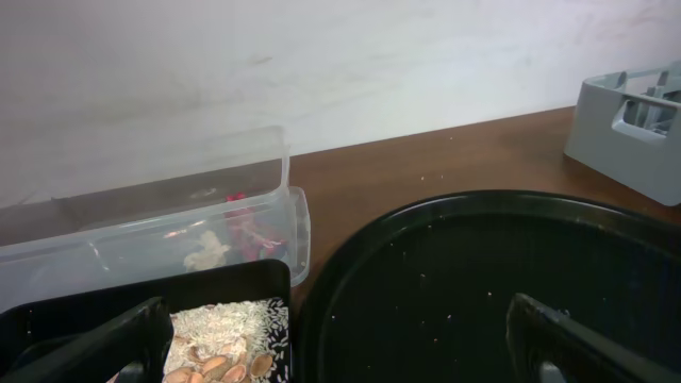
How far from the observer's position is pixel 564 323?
0.074m

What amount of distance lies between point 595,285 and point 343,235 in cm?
24.7

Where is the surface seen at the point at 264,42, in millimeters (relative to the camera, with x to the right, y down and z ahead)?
(-118, -230, 524)

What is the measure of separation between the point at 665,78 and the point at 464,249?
1.354 ft

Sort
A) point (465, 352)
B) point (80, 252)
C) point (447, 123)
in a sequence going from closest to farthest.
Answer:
point (465, 352)
point (80, 252)
point (447, 123)

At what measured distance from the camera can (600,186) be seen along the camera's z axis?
419 millimetres

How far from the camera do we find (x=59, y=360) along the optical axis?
0.062 meters

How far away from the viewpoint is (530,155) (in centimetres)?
51.1

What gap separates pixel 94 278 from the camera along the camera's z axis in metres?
0.322

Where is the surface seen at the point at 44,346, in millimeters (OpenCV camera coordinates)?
(-281, 145, 323)

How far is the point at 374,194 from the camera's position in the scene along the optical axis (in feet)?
1.568

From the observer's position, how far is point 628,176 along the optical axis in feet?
1.347

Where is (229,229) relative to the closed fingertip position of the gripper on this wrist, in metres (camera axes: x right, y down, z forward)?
(-0.100, -0.001, 0.215)

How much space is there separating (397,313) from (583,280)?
0.544ft

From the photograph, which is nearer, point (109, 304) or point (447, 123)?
point (109, 304)

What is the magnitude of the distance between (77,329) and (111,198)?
0.281 metres

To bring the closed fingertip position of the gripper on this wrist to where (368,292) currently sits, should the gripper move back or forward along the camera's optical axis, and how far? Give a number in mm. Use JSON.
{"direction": "forward", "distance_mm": 226}

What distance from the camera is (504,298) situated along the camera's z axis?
0.966 ft

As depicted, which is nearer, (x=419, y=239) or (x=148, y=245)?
(x=148, y=245)

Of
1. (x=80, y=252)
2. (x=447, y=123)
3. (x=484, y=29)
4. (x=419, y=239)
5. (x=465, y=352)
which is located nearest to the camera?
(x=465, y=352)

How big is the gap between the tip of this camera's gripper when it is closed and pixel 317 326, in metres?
0.208

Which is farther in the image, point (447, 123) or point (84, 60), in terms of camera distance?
point (447, 123)

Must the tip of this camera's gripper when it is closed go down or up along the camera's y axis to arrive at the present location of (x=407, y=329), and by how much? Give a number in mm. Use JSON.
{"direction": "down", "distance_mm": 78}

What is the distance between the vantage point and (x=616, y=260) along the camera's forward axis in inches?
12.29

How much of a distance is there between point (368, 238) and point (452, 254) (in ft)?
0.286

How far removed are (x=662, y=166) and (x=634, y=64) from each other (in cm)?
39.0

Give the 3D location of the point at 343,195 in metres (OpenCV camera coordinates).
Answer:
(0.002, 0.003, 0.489)
